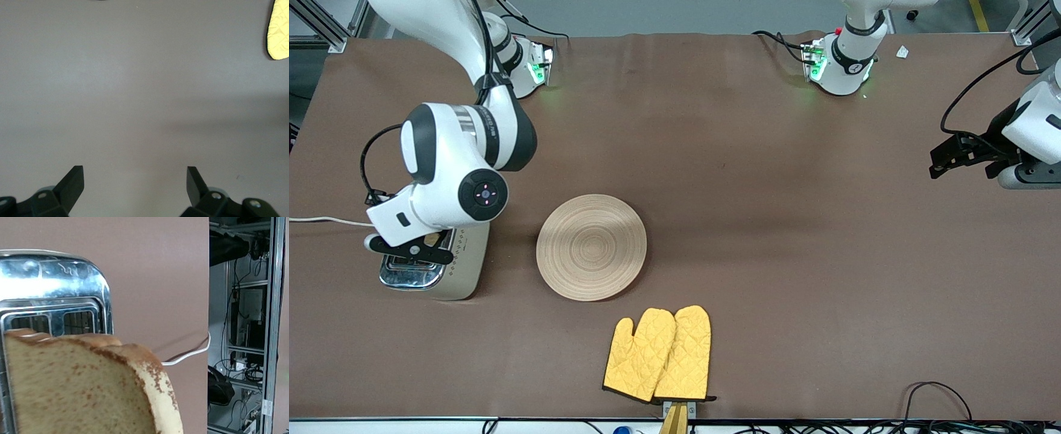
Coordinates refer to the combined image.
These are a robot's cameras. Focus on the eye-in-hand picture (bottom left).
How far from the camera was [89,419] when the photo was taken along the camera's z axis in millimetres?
178

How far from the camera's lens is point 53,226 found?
506 millimetres

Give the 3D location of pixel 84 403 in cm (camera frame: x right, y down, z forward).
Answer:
(-3.4, 4.5, 18.0)

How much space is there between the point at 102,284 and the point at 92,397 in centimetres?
19.5

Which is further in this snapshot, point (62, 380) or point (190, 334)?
point (190, 334)

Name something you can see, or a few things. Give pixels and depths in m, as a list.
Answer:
- bread [80,416]: 0.183 m

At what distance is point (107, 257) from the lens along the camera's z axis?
0.59 meters

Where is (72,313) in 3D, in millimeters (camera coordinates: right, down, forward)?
(-72, -11, 329)

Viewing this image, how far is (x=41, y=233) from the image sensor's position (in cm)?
49.2

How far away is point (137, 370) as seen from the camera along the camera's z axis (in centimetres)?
14.8

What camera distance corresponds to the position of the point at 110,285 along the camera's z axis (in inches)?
23.57

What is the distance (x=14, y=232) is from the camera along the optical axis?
0.46 meters

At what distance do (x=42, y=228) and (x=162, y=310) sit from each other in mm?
312

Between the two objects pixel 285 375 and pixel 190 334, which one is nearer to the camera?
pixel 190 334

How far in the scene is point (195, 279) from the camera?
0.81 m

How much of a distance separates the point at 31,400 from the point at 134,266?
46.6 cm

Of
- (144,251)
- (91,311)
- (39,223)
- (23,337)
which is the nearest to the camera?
(23,337)

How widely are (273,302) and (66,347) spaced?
1337mm
